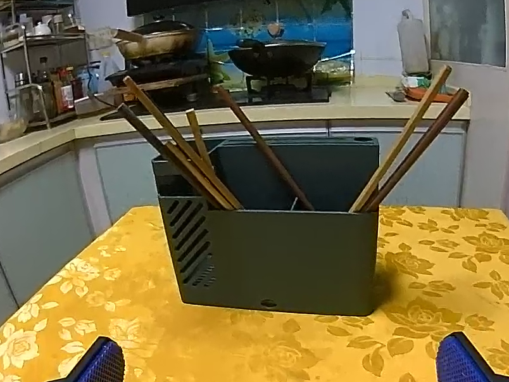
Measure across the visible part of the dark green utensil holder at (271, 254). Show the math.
Actual size ~ 20.4 cm
Edges: (163, 223), (377, 226)
Size in the image = sqrt((377 - 163)**2 + (226 - 223)**2) = 214 px
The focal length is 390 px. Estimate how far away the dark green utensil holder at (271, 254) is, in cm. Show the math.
Distance from the camera = focal length * actual size / size in the image = 390 * 20.4 / 214 = 37.2 cm
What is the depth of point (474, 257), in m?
0.456
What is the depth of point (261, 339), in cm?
35.9
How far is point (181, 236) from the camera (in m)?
0.378
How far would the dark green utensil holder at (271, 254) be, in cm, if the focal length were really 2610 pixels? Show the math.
Distance from the camera = focal length * actual size / size in the image = 2610 * 20.4 / 214 = 248.8 cm
